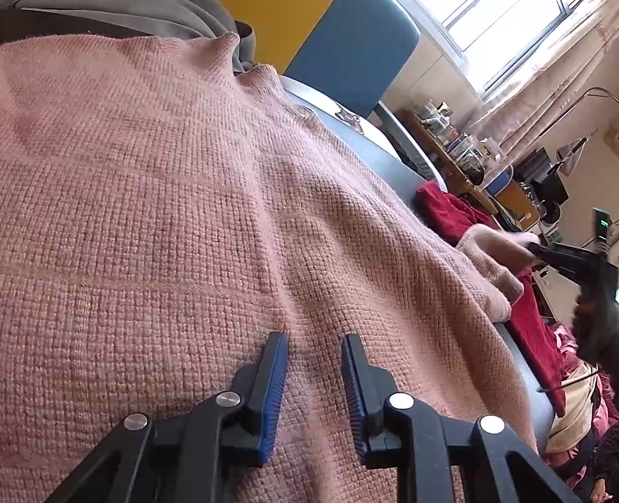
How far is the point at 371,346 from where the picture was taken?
13.2 cm

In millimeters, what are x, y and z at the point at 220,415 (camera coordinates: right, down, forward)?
(-23, 41, 66)

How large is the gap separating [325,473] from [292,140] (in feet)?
0.743

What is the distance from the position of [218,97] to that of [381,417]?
0.225 m

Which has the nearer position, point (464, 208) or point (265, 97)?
point (265, 97)

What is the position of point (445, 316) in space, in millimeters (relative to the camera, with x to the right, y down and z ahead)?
(87, 41, 178)

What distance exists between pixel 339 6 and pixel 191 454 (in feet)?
3.372

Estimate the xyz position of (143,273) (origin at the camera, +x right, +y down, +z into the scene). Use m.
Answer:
(-0.059, 0.008, 0.096)

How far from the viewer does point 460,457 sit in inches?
2.32

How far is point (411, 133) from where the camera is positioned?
1360 millimetres

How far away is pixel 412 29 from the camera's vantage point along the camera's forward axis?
0.824 metres

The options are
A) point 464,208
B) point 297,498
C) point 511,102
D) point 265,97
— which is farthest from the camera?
point 511,102

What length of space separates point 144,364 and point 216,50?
0.276 metres

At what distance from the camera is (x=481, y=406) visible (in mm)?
156

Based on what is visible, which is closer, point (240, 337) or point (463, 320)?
point (240, 337)

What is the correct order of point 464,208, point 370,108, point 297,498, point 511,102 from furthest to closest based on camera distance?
point 511,102
point 370,108
point 464,208
point 297,498

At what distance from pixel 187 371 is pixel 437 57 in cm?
162.2

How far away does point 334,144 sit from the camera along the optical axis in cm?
29.7

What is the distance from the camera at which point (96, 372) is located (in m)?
0.069

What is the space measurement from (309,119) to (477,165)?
114.9 cm

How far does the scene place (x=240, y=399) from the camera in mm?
73

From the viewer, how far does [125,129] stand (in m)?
0.127

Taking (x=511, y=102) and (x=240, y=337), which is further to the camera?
(x=511, y=102)
